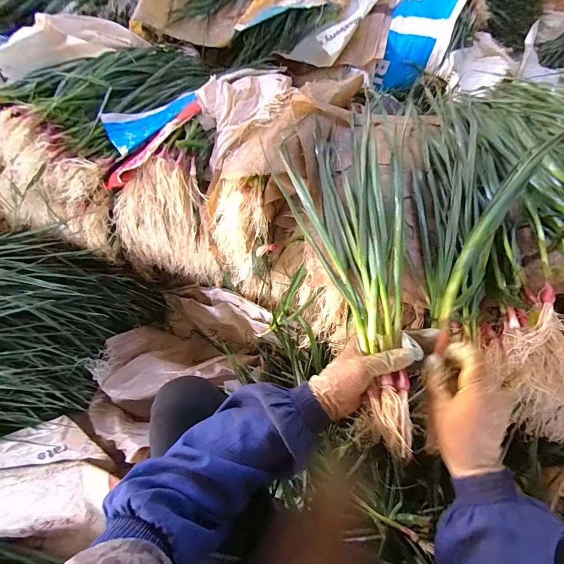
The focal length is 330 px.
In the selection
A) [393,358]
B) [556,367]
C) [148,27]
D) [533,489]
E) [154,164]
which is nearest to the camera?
[393,358]

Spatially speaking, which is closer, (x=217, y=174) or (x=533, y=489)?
(x=533, y=489)

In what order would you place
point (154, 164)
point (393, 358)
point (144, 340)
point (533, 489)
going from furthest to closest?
point (144, 340)
point (154, 164)
point (533, 489)
point (393, 358)

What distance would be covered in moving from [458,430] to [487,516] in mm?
76

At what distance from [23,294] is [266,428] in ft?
2.110

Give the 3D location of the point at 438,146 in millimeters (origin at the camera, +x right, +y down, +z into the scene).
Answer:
(308, -264, 632)

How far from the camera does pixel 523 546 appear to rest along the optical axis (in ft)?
0.928

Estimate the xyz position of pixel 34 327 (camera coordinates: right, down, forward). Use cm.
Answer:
(-53.3, 9.9, 72.5)

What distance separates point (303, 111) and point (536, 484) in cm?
82.1

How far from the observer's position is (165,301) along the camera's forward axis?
3.012ft

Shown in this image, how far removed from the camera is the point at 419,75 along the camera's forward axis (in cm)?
100.7

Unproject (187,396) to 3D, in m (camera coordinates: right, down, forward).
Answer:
(-0.133, 0.163, 0.466)

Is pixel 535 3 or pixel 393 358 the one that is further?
pixel 535 3

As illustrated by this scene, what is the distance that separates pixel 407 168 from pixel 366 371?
0.428 meters

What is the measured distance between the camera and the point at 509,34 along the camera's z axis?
1.424 meters

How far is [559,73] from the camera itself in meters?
1.174

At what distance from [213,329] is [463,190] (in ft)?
2.260

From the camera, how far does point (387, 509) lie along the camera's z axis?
0.544m

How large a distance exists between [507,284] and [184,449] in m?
0.489

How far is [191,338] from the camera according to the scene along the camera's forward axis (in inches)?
35.88

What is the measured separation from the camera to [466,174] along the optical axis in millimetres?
545

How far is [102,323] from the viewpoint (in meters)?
0.787
